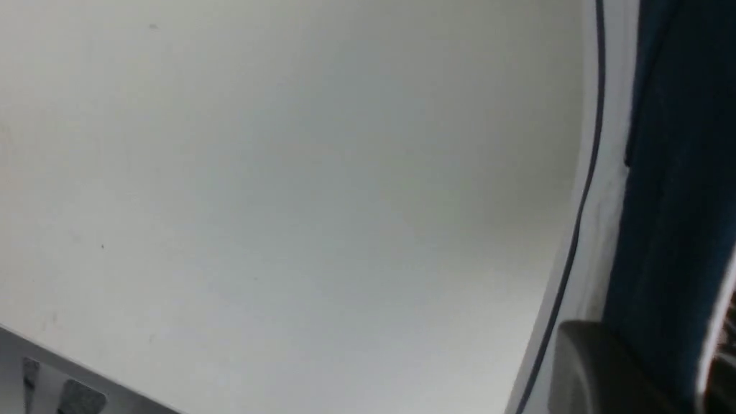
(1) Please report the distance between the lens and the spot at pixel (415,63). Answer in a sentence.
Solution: The camera is 0.238 metres from the spot at pixel (415,63).
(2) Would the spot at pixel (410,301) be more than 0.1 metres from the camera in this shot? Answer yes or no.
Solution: Yes
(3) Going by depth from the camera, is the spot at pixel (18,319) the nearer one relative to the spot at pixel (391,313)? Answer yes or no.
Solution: No
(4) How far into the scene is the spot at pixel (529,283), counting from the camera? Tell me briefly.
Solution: Roughly 0.234 metres.
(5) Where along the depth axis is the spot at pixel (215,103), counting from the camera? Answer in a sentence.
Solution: I'd say 0.258 metres.
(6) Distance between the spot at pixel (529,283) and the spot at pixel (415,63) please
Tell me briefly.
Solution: Looks like 0.089 metres.
